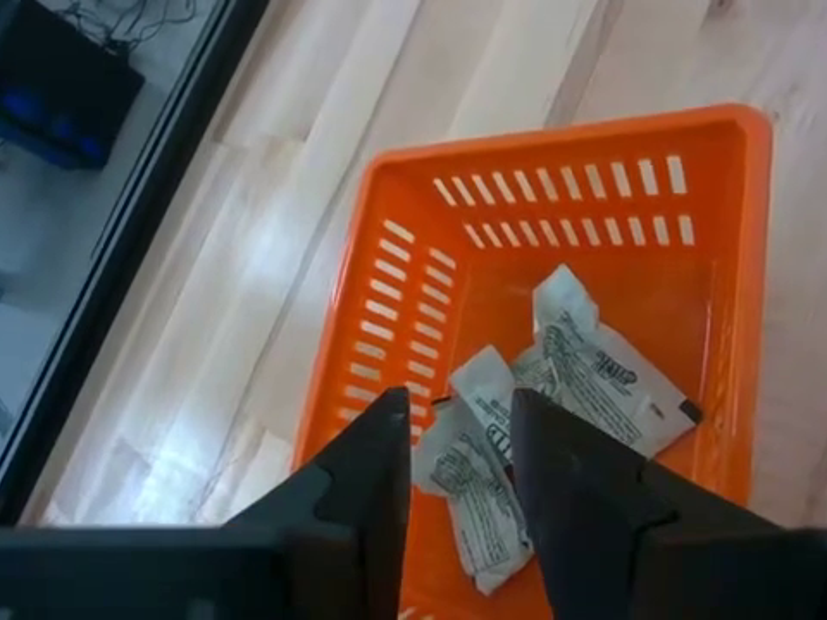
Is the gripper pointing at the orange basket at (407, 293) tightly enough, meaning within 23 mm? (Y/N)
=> Y
